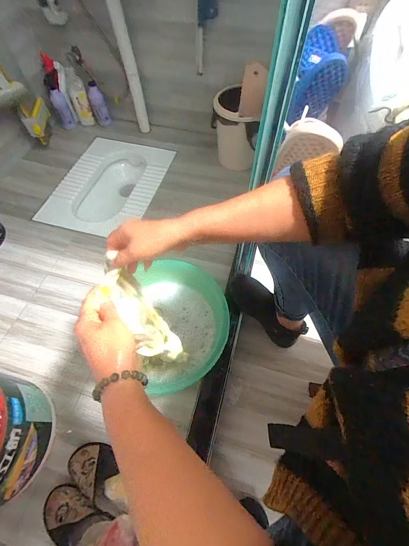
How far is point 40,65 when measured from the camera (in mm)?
1091

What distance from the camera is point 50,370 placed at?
71.6 cm

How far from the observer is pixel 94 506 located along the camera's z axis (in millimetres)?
525

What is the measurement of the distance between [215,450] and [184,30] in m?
1.342

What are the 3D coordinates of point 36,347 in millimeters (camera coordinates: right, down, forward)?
(-498, 220, 752)

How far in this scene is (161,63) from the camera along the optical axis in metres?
1.050

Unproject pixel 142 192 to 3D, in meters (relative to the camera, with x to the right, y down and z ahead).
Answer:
(-0.263, -0.343, 1.084)

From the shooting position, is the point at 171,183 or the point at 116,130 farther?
the point at 116,130

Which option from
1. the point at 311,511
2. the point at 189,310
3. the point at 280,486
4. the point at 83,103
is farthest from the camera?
the point at 83,103

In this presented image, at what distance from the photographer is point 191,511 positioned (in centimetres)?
18.2

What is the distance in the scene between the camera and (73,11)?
938 mm

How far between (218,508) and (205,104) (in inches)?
53.00

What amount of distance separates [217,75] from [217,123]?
208 mm

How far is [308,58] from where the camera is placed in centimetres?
66.7

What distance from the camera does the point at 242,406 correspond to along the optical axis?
0.663 meters

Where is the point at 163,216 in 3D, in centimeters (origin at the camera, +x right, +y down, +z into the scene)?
(-16.7, -23.2, 104.1)

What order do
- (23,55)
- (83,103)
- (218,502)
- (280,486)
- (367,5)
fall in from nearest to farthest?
(218,502)
(280,486)
(367,5)
(23,55)
(83,103)

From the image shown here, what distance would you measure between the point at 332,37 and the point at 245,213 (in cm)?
69.9

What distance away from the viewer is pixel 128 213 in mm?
1032

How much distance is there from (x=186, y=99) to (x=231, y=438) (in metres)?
1.314

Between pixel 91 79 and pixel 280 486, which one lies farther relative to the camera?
pixel 91 79

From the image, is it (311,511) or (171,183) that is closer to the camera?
(311,511)

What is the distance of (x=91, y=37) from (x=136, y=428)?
4.534ft
